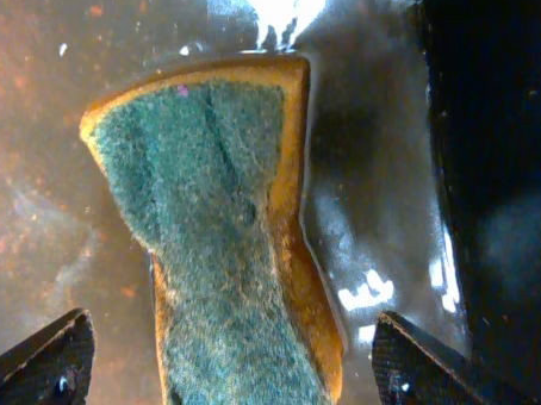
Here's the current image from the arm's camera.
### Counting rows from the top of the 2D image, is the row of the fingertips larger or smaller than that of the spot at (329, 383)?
smaller

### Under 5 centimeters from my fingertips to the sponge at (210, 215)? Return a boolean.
true

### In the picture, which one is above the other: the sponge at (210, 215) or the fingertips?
the sponge at (210, 215)

